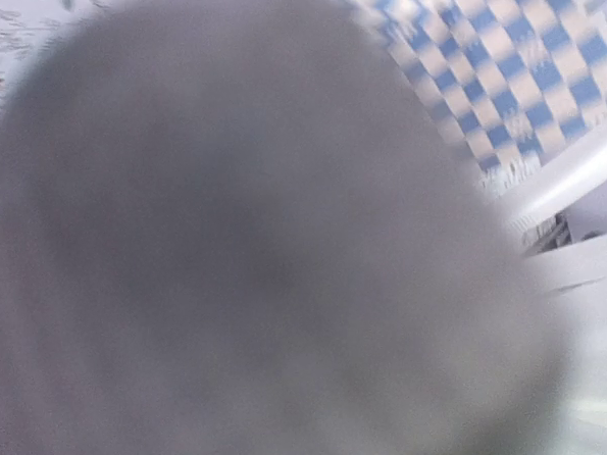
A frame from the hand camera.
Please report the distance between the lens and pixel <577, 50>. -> About 49.2 cm.
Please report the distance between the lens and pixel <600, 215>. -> About 56.8 cm.
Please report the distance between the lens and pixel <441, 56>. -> About 49.4 cm.
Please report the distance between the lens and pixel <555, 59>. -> About 54.2 cm.
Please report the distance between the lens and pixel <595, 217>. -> About 58.0 cm.
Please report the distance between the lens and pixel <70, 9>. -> About 24.3 cm.
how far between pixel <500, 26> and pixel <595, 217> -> About 47.6 cm.
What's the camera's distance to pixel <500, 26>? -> About 60.6 cm.
